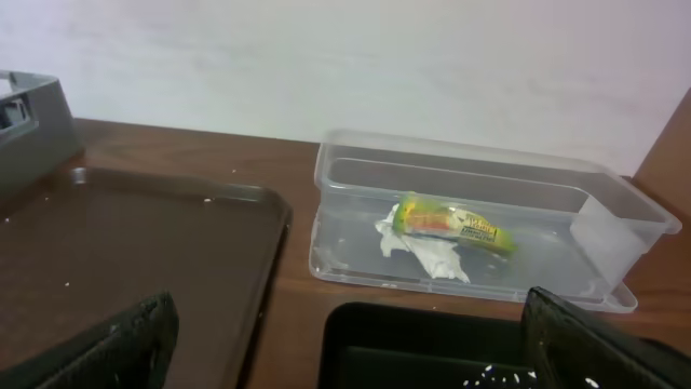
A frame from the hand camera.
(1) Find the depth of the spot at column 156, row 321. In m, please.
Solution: About 0.086 m.
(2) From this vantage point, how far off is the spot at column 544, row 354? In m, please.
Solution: About 0.086 m.
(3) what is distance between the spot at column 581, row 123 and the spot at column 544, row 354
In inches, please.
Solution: About 23.9 in.
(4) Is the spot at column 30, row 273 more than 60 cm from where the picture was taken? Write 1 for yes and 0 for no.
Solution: 0
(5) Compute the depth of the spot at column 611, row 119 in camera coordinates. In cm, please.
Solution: About 56.0 cm.
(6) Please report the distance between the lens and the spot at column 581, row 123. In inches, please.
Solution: About 22.3 in.
